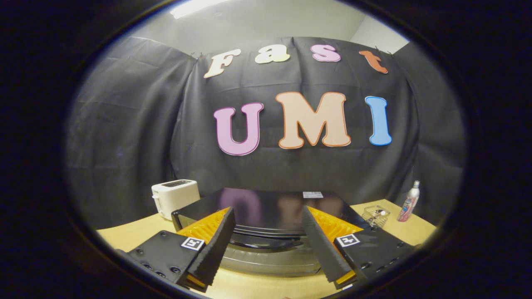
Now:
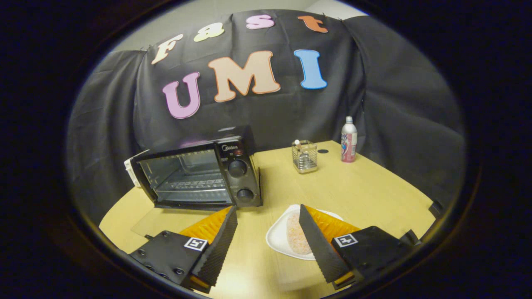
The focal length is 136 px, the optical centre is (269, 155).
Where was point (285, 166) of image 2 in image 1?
hidden
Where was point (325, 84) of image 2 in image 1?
[390, 139]
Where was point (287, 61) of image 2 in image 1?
[358, 109]
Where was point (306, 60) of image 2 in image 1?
[376, 110]
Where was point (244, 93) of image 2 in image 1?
[313, 143]
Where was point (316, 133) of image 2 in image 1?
[374, 193]
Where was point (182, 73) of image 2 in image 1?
[241, 100]
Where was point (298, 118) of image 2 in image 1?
[361, 177]
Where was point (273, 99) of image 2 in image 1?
[340, 154]
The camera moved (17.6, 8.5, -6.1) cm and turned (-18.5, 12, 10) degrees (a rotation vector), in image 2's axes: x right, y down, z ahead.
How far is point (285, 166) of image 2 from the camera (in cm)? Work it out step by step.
Match in image 1: hidden, so can't triangulate
Depth: about 50.5 cm
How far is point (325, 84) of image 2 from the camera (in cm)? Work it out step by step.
Match in image 1: (390, 139)
Lens distortion: too large to triangulate
Depth: about 60.8 cm
